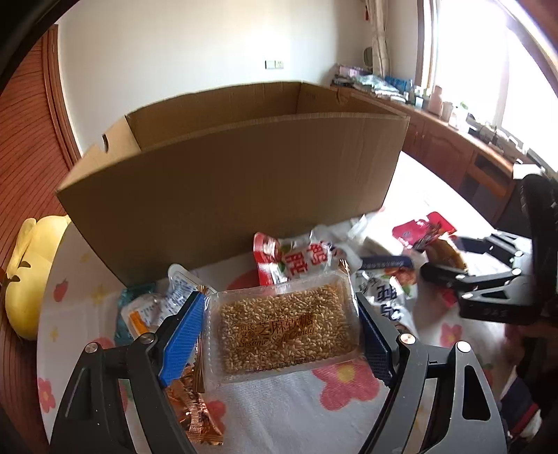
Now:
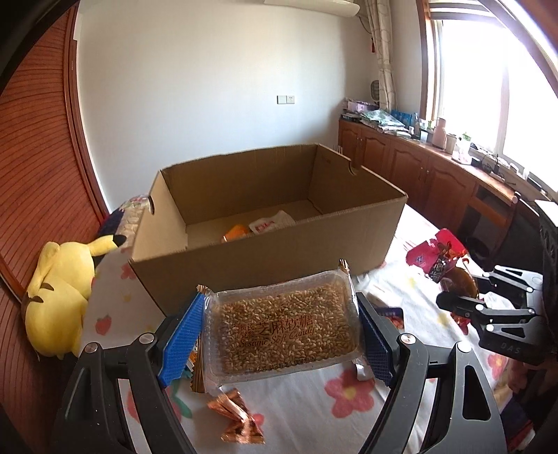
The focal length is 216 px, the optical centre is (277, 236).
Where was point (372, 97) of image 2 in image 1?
[365, 63]
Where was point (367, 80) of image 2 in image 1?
[360, 48]
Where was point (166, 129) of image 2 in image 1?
[150, 98]
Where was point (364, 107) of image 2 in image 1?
[356, 72]
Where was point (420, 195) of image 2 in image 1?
hidden
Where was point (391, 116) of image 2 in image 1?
[385, 81]
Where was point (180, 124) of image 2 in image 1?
[164, 93]
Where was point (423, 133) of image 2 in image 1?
[418, 99]
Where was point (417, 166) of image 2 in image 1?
[412, 131]
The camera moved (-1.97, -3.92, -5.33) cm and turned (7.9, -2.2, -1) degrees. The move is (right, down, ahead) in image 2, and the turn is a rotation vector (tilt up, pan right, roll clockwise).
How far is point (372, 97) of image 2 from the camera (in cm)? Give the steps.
Match in image 1: (365, 63)
Lens distortion: too large to triangulate
Depth by eye: about 166.5 cm
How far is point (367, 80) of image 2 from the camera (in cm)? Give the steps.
Match in image 1: (360, 48)
Lens distortion: too large to triangulate
Depth by eye: about 158.9 cm
